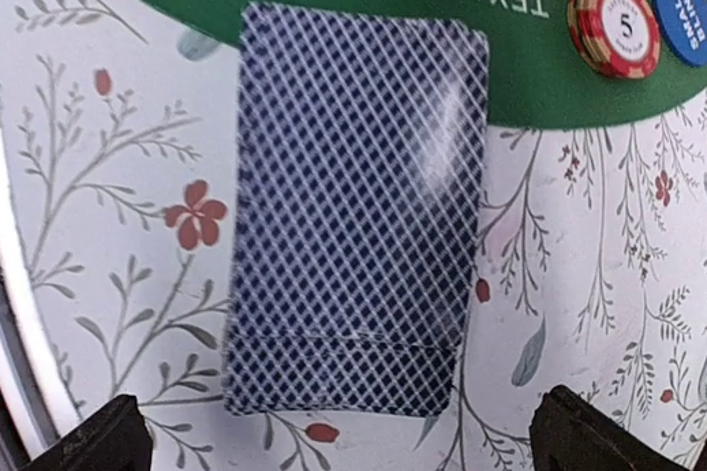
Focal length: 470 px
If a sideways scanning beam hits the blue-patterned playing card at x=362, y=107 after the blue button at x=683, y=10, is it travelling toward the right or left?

left

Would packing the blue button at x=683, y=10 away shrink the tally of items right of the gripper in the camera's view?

yes

